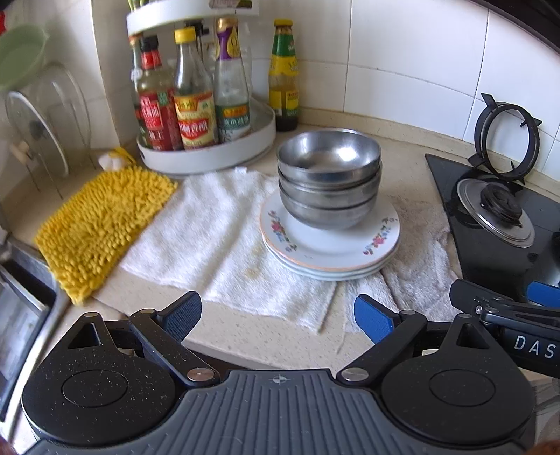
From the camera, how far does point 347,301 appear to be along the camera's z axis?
0.860 ft

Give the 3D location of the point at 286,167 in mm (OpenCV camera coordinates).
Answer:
(6, -65, 243)

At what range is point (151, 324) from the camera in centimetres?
8.2

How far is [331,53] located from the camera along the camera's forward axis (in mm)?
474

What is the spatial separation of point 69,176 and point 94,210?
20.0cm

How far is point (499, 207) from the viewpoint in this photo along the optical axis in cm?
33.9

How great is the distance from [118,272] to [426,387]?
34.1 cm

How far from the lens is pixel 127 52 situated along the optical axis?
376 mm

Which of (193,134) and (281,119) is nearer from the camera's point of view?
(193,134)

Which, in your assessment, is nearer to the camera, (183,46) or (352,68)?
(183,46)

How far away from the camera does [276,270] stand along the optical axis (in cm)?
29.0

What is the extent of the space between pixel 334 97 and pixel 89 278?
0.60 m

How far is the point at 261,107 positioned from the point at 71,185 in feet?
1.48

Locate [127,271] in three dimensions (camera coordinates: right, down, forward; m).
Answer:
(-0.192, 0.045, 0.289)

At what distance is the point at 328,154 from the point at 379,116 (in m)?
0.37

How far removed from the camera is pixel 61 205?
1.306ft

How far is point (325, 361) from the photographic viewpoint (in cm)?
22.0

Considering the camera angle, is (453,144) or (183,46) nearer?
(183,46)

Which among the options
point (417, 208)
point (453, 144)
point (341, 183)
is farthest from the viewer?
point (453, 144)

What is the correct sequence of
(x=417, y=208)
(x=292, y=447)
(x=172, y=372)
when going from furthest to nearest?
(x=417, y=208)
(x=172, y=372)
(x=292, y=447)

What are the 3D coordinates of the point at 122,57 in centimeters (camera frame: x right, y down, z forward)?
(-32.4, -36.8, 37.1)

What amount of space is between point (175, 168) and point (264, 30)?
0.39 m

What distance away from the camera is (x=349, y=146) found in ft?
0.92
